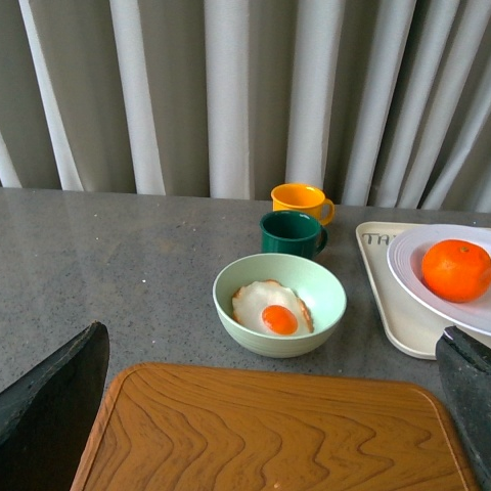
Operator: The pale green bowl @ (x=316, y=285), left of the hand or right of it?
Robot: right
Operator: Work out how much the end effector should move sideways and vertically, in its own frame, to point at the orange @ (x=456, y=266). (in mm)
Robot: 236 millimeters to the right and 166 millimeters down
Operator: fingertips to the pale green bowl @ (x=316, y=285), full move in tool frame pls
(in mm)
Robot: 82 millimeters to the right, 182 millimeters down and 284 millimeters forward
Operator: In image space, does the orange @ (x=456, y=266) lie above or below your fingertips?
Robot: above
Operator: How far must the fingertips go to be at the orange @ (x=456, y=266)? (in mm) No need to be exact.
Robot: approximately 415 millimeters
